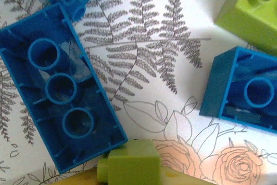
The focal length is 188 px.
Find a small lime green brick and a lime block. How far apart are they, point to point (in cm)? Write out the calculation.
Small lime green brick: pixel (132, 171), depth: about 6.9 cm
Lime block: pixel (253, 10), depth: about 8.2 cm
Gap in the image plane: about 8.6 cm
Depth gap = 8.2 - 6.9 = 1.3 cm
Distance = sqrt(gap in the image plane^2 + depth gap^2) = sqrt(8.6^2 + 1.3^2) = 8.7 cm
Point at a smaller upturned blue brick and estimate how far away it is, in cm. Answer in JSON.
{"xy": [245, 94], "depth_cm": 8.0}
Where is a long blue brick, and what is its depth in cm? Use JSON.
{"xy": [58, 87], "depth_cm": 9.1}
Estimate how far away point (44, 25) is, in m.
0.08
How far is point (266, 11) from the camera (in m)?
0.08
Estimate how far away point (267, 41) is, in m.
0.09
